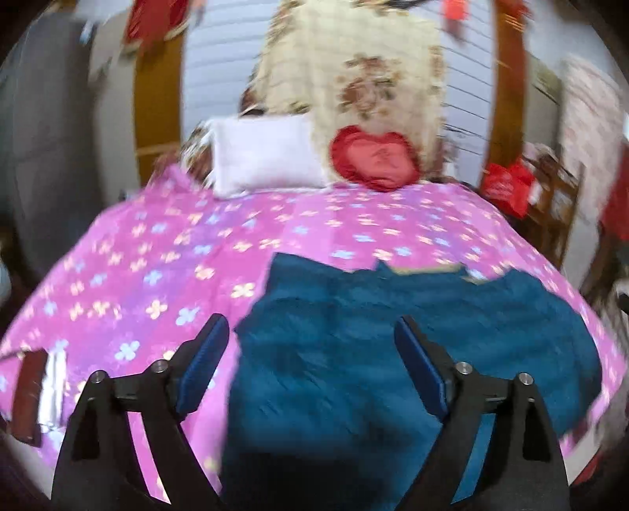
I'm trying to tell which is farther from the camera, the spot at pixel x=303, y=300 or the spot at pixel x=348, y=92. spot at pixel x=348, y=92
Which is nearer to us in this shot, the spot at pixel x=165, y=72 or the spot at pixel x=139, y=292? spot at pixel x=139, y=292
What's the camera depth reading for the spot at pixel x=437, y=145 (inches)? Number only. 37.6
